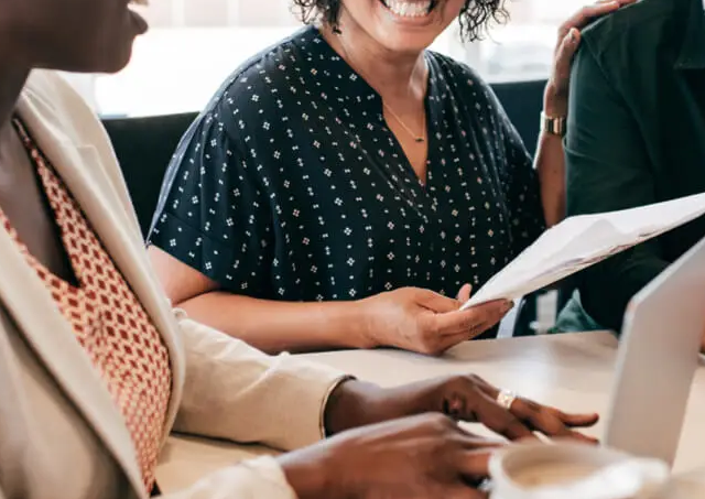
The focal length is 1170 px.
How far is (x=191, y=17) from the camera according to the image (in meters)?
3.31

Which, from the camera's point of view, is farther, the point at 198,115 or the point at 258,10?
the point at 258,10

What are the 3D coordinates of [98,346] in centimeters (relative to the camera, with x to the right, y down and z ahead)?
(-23, 9, 107)

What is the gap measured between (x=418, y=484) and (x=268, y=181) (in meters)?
0.85

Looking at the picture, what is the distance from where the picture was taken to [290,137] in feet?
5.85

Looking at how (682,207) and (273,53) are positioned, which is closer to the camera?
(682,207)

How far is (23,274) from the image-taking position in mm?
901

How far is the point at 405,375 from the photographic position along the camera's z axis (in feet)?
4.80

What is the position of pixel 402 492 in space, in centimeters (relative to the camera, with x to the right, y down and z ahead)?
(4, 20, 98)

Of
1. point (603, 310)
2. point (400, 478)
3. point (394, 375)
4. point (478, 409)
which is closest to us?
point (400, 478)

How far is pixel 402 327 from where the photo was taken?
1524mm

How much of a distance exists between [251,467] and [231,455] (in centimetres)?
27

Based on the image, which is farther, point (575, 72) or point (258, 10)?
point (258, 10)

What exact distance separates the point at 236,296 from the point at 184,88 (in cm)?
173

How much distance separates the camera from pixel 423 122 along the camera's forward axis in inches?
75.6

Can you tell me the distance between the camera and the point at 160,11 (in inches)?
128

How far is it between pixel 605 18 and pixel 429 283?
0.55 m

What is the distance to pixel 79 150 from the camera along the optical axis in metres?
1.23

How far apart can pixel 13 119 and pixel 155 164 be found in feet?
2.53

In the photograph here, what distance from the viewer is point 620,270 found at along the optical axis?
1.70 m

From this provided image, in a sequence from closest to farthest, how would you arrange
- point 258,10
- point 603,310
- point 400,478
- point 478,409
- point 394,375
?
point 400,478, point 478,409, point 394,375, point 603,310, point 258,10

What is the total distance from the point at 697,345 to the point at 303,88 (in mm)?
897

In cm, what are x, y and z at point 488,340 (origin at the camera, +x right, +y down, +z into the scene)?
(18, 12, 159)
